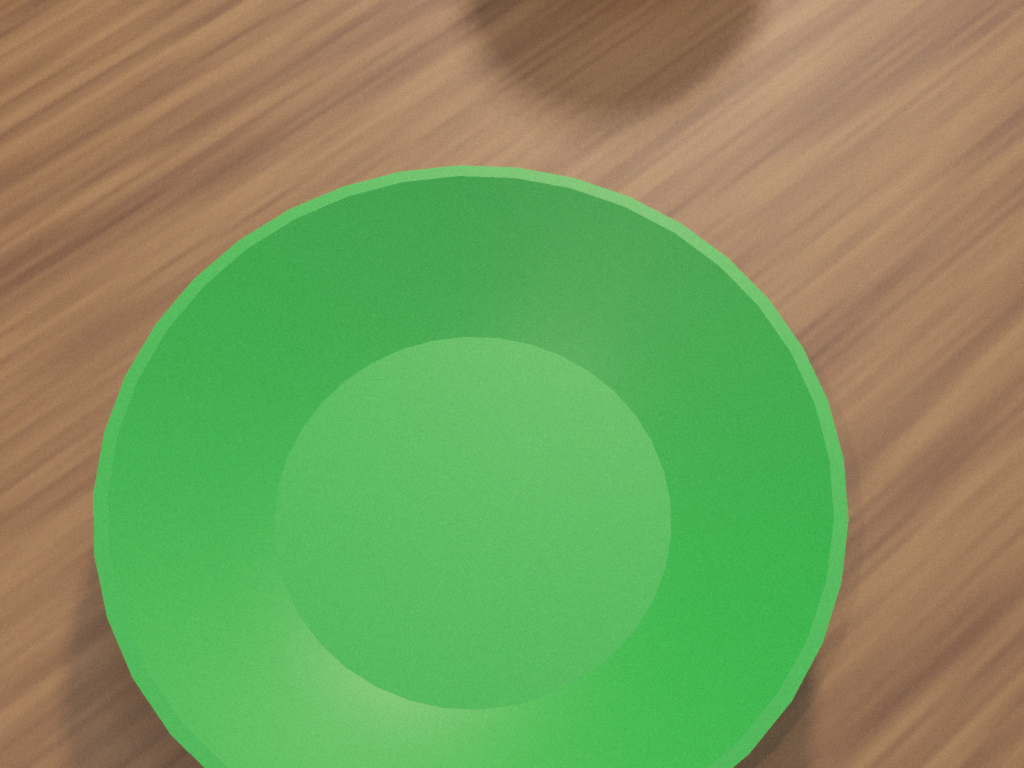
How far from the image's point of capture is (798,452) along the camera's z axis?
302mm

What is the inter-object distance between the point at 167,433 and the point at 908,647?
0.167 metres

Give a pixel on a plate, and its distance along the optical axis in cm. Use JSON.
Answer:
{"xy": [470, 489], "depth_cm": 31.5}

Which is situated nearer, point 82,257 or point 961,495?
point 961,495

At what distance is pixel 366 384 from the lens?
0.326m

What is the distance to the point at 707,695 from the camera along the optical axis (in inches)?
11.12

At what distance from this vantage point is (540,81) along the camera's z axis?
0.371 m

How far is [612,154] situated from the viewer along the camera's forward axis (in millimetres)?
361

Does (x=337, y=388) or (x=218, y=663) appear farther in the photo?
(x=337, y=388)

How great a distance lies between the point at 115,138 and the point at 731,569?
0.625 feet

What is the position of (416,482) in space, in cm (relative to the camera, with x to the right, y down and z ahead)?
(-2.1, 2.2, 31.6)

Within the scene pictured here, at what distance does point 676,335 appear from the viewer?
0.322m

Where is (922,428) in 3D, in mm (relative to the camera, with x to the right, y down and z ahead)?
(96, 10, 328)

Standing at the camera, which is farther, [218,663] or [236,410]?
[236,410]

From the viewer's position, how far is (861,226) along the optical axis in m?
0.352

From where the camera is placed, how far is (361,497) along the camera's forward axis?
0.314m

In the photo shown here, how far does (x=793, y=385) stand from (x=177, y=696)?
5.67 inches

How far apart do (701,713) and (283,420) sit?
0.373ft
